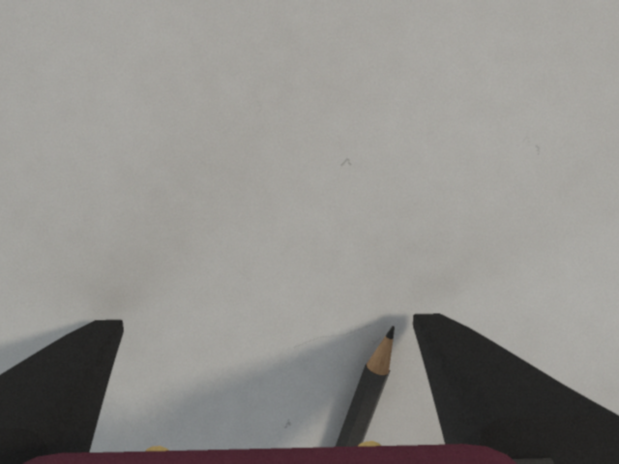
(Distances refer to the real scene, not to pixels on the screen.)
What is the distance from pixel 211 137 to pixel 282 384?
7.1cm

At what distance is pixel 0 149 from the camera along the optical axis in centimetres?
16.1

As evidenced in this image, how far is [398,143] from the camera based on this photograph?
0.17m

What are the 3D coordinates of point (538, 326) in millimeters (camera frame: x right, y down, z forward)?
(61, 25, 191)

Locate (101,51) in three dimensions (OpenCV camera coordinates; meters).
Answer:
(-0.045, -0.039, 0.154)

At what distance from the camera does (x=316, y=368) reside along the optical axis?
191 mm

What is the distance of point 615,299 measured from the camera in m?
0.19

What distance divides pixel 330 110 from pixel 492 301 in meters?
0.07

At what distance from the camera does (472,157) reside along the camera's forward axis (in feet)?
0.56

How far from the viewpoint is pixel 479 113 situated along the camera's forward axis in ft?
0.55

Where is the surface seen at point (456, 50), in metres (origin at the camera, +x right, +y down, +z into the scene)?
(0.033, -0.041, 0.161)

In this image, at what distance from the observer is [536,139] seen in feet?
0.56

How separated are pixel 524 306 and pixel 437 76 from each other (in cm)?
6.7

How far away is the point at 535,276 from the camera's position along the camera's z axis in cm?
18.5

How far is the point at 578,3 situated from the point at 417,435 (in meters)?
0.12

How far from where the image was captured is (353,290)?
18.3 cm
